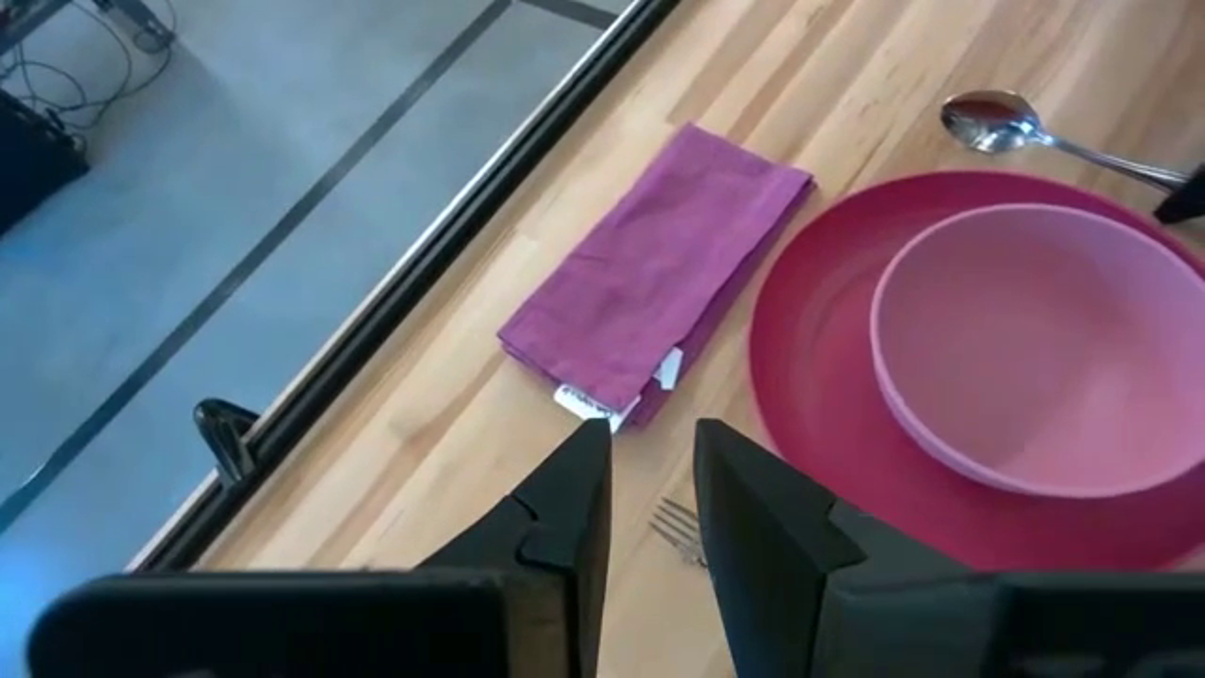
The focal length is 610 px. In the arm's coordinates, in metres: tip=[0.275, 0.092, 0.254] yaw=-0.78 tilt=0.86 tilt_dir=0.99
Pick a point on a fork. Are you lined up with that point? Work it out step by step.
Fork: at (674, 520)
Where the gripper would land if it went straight down: (737, 598)
Gap right in the picture ≈ -0.034 m
Gap up in the picture ≈ 0.045 m
Picture right, in the arm's axes = (cos(yaw), sin(yaw)) = (cos(-0.78), sin(-0.78)) = (0.711, -0.703)
Picture up, in the arm's axes = (-sin(yaw), cos(yaw)) = (0.703, 0.711)
Move = gap right × picture right + gap up × picture up = -0.034 × (0.711, -0.703) + 0.045 × (0.703, 0.711) = (0.007, 0.056) m
Goal = tip + move = (0.275, 0.092) + (0.007, 0.056) = (0.282, 0.148) m
Length of the move = √(0.007² + 0.056²) = 0.056 m
Lined up (within 0.02 m)? 0.056 ≥ 0.02, so no
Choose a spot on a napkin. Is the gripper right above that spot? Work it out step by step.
Napkin: at (633, 300)
Where the gripper would land if it went straight down: (737, 598)
Gap right in the picture ≈ -0.053 m
Gap up in the picture ≈ 0.195 m
Picture right, in the arm's axes = (cos(yaw), sin(yaw)) = (cos(-0.78), sin(-0.78)) = (0.711, -0.703)
Picture up, in the arm's axes = (-sin(yaw), cos(yaw)) = (0.703, 0.711)
Move = gap right × picture right + gap up × picture up = -0.053 × (0.711, -0.703) + 0.195 × (0.703, 0.711) = (0.099, 0.176) m
Goal = tip + move = (0.275, 0.092) + (0.099, 0.176) = (0.374, 0.268) m
Length of the move = √(0.099² + 0.176²) = 0.202 m
Lined up (within 0.02 m)? 0.202 ≥ 0.02, so no
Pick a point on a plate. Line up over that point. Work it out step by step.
Plate: at (1002, 530)
Where the gripper would land if it went straight down: (737, 598)
Gap right in the picture ≈ 0.139 m
Gap up in the picture ≈ 0.028 m
Picture right, in the arm's axes = (cos(yaw), sin(yaw)) = (cos(-0.78), sin(-0.78)) = (0.711, -0.703)
Picture up, in the arm's axes = (-sin(yaw), cos(yaw)) = (0.703, 0.711)
Move = gap right × picture right + gap up × picture up = 0.139 × (0.711, -0.703) + 0.028 × (0.703, 0.711) = (0.119, -0.078) m
Goal = tip + move = (0.275, 0.092) + (0.119, -0.078) = (0.394, 0.014) m
Length of the move = √(0.119² + (-0.078)²) = 0.142 m
Lined up before moving (within 0.02 m)? 0.142 ≥ 0.02, so no
